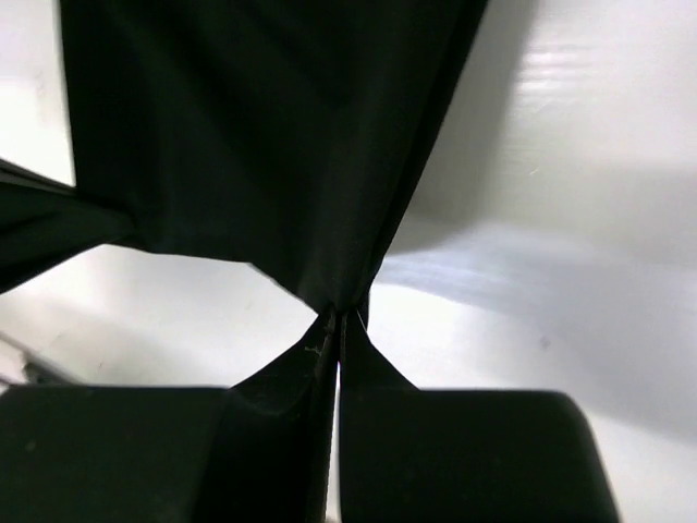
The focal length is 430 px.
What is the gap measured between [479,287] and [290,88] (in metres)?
0.127

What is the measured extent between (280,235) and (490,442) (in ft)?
0.690

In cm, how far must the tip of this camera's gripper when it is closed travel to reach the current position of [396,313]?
7.2

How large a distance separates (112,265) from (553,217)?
12.77 inches

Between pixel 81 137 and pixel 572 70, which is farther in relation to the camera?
pixel 81 137

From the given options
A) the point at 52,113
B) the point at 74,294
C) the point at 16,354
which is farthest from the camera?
the point at 16,354

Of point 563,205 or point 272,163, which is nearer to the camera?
point 563,205

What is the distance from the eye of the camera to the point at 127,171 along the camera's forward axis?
25.8cm

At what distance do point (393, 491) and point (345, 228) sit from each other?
178 millimetres

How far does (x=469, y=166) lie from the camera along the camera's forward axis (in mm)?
172

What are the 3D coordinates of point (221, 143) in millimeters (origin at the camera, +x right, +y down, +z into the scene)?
(-73, -62, 229)

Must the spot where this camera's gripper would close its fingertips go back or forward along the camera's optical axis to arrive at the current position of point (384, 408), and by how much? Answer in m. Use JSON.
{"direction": "back", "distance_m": 0.116}

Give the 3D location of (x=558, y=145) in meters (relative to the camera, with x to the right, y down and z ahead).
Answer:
(0.073, -0.041, 0.154)

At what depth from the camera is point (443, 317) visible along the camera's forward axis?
0.203 m

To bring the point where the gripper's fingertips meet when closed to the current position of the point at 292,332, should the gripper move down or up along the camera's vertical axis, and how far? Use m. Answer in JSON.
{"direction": "down", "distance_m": 0.026}

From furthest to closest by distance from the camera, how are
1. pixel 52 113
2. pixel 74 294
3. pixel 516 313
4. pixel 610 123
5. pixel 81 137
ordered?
pixel 74 294
pixel 52 113
pixel 81 137
pixel 516 313
pixel 610 123

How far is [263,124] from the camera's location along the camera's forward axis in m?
0.216

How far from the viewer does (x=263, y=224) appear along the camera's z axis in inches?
9.27

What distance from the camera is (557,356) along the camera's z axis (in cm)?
18.2

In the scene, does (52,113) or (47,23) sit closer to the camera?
(47,23)

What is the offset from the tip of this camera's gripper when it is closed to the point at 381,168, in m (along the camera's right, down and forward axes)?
(0.016, -0.058, 0.037)

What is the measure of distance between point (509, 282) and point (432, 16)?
0.109 m

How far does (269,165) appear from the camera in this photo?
222 mm

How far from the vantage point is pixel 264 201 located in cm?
23.0

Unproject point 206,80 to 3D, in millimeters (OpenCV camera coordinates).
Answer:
(-79, -93, 222)

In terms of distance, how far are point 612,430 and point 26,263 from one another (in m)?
0.286

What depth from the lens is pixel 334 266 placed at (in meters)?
0.213
